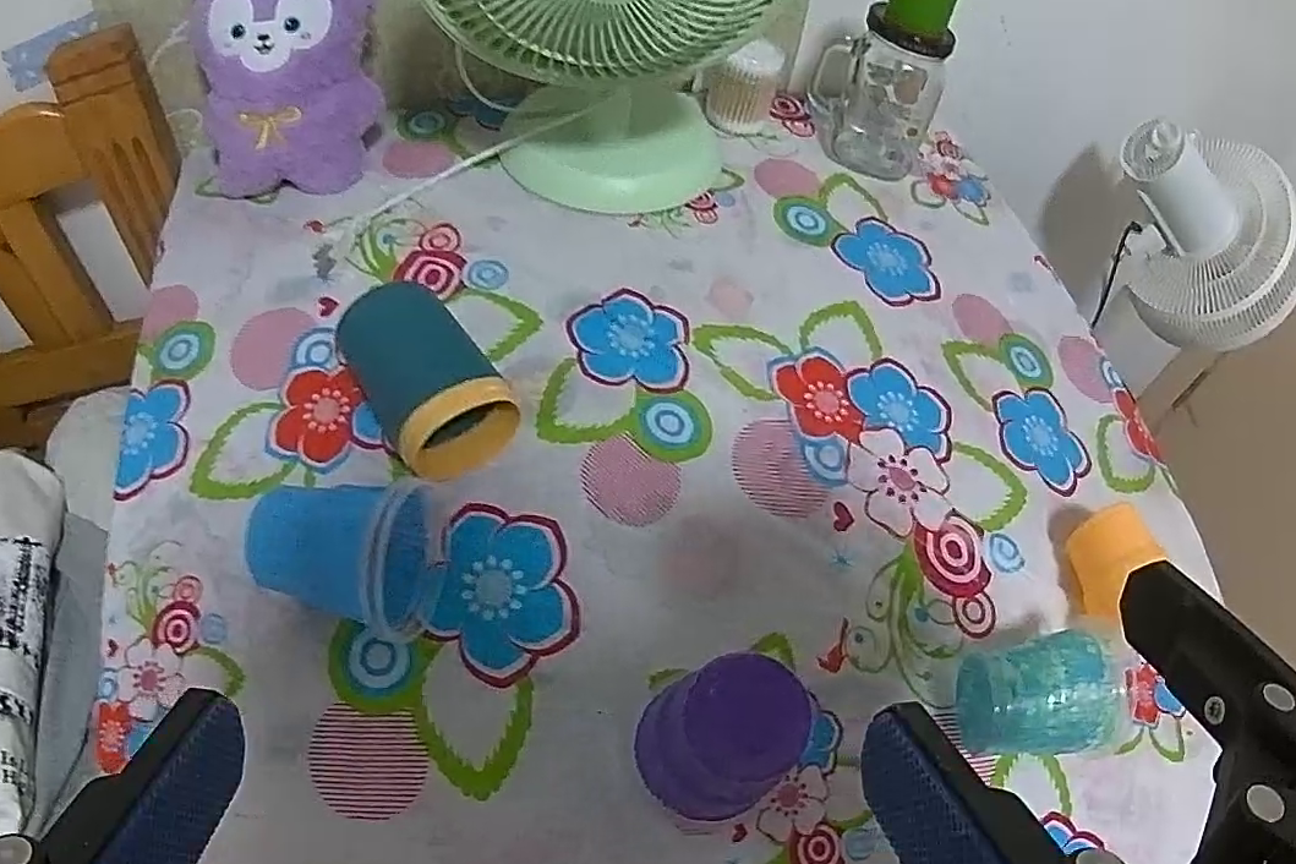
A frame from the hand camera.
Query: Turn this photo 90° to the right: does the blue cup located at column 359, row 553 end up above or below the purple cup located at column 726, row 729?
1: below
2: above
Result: 2
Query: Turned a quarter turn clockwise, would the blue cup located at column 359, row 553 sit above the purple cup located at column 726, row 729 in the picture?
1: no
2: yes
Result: 2
